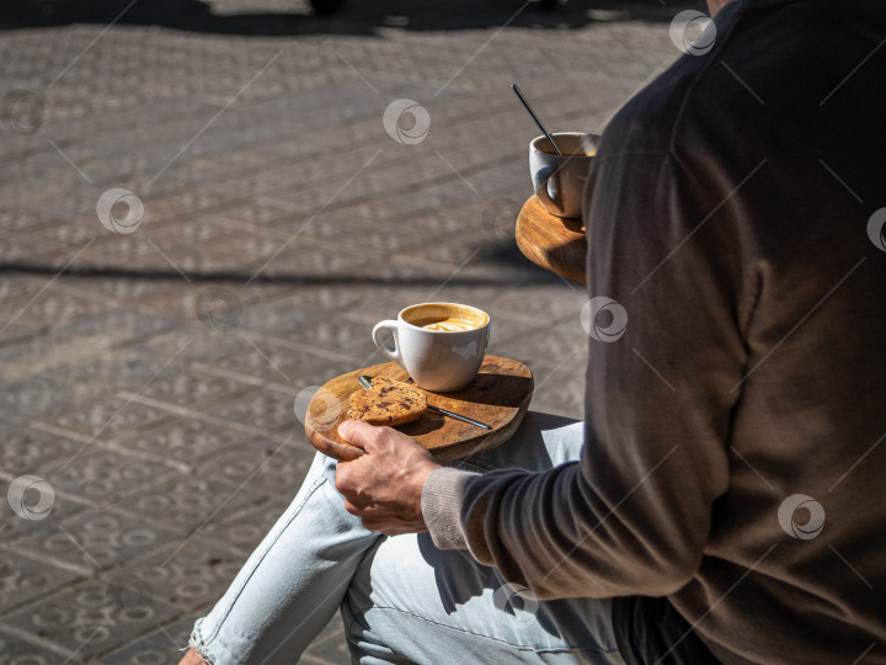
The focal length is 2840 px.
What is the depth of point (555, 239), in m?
2.629
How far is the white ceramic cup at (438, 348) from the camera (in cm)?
262.2
